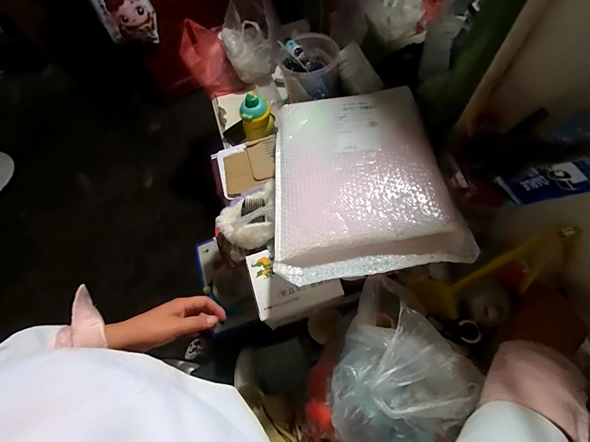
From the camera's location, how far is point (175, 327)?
1.258ft

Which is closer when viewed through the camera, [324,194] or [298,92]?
[324,194]

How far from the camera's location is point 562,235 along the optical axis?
40.4 cm

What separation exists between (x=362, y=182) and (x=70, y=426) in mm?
412

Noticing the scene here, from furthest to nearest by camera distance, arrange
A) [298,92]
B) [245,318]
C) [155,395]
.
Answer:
[245,318] → [298,92] → [155,395]

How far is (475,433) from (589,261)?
0.919ft

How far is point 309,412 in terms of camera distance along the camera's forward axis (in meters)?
0.55

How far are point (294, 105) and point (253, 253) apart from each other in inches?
12.03

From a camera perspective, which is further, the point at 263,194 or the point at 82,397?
the point at 263,194

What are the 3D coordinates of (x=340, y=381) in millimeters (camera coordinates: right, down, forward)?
(67, 237, 442)

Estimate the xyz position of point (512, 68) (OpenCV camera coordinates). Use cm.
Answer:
(28.3, -20.0, 39.1)

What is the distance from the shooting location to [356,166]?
0.47 meters

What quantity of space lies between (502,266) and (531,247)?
47 millimetres

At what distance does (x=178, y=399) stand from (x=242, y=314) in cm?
67.8

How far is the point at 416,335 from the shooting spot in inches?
15.82

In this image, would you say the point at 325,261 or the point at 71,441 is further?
the point at 325,261

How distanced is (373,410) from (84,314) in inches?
15.75

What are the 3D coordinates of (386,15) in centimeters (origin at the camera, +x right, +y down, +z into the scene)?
(27.3, -61.5, 89.6)

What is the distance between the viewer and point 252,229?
57.3cm

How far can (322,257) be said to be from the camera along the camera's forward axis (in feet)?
1.47

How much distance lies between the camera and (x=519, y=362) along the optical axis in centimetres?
32.4

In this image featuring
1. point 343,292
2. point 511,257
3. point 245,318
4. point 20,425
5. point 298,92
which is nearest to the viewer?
point 20,425

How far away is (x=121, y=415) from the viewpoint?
0.23 meters
